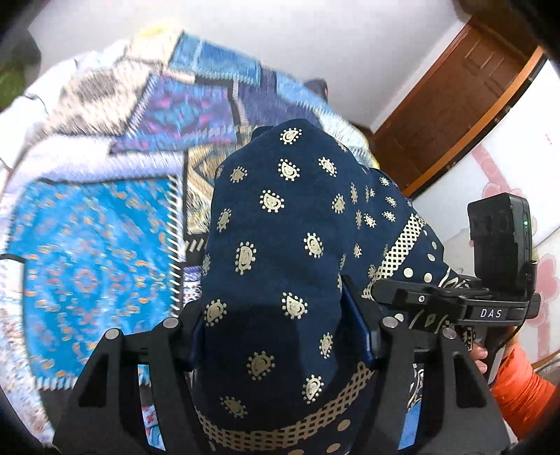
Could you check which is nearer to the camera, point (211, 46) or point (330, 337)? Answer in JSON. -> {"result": "point (330, 337)"}
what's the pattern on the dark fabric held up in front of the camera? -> it has small cream paisley-like motifs scattered over it, plus patterned cream bands.
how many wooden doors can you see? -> just one
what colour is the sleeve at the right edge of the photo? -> the sleeve is bright orange.
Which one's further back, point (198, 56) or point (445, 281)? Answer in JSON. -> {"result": "point (198, 56)"}
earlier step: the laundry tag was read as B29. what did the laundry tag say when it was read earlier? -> the laundry tag said B29.
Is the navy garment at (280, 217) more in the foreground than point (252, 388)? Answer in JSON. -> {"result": false}
